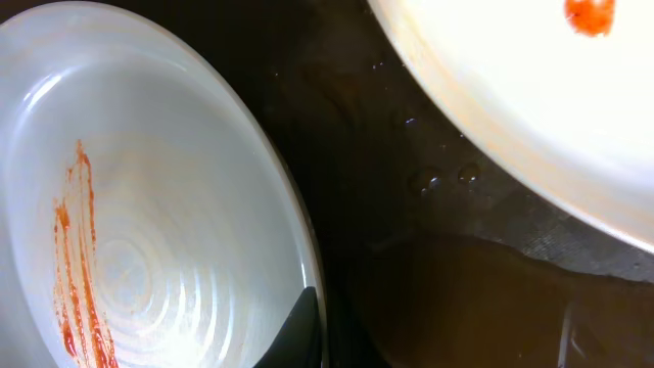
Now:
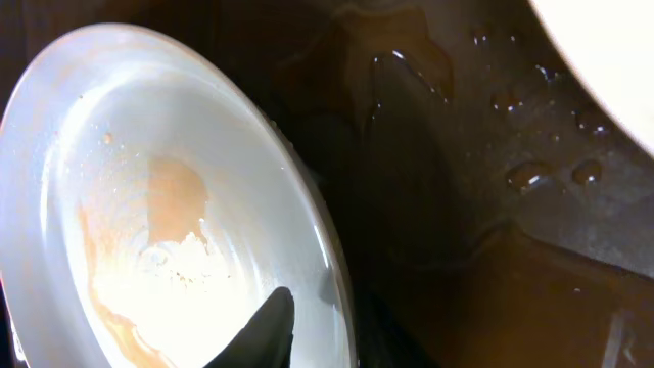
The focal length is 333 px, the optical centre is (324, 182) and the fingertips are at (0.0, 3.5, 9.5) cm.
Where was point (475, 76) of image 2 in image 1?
[376, 96]
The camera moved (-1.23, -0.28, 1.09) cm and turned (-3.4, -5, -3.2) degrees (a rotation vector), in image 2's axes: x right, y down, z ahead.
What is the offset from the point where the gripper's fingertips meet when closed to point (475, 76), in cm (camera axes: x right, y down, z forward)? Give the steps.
In image 1: (376, 96)
Lens distortion: small
Without the rotation = (376, 96) rotated by (3.4, 5, 3.2) degrees = (413, 77)
Disparity in x = 413 - 475 = -62 px
Pixels from centre = 413 - 324 = 89 px
Depth = (focal length × move right - pixels from centre × move ahead) / disparity = (333 × (-1.23) - 89 × 1.09) / (-62) = (-409.59 - 97.01) / (-62) = -506.6 / (-62) = 8.2 cm
Right of the camera = (x - centre x) × depth / focal length = (475 - 324) × 8.2 / 333 = 3.7 cm
Down from the camera = (y - centre y) × depth / focal length = (76 - 182) × 8.2 / 333 = -2.6 cm
Offset = (right, down, depth) - fingertips = (3.7, -2.6, 8.2) - (0.0, 3.5, 9.5) = (3.7, -6.1, -1.3) cm
Between the fingers? no
